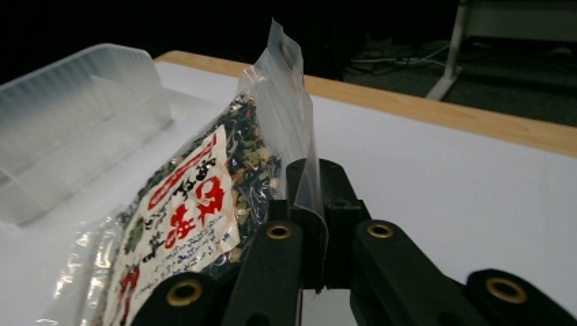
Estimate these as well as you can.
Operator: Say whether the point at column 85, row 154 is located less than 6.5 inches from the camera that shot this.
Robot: No.
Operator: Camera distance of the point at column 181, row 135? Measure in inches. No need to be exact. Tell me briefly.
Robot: 15 inches or so.
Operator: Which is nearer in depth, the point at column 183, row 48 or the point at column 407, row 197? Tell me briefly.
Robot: the point at column 407, row 197
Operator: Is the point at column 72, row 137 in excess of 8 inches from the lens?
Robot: Yes.
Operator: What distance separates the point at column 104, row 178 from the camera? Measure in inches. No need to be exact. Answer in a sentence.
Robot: That's 13 inches.
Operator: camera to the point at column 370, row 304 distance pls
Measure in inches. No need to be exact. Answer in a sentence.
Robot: That's 3 inches.
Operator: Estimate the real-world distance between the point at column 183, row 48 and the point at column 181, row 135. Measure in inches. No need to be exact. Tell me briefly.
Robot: Straight line: 49 inches.
